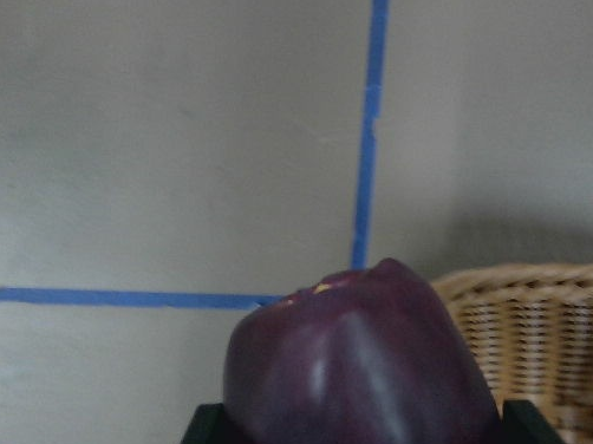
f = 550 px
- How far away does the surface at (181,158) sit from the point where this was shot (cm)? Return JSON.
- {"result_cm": 32.2}
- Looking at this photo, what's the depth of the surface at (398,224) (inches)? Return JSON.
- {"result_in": 13.2}
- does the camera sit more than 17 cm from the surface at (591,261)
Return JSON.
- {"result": true}
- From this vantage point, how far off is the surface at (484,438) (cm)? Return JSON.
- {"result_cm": 13.6}
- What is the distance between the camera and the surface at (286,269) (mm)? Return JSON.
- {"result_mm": 337}
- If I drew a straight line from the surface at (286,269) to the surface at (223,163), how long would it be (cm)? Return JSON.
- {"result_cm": 7.5}
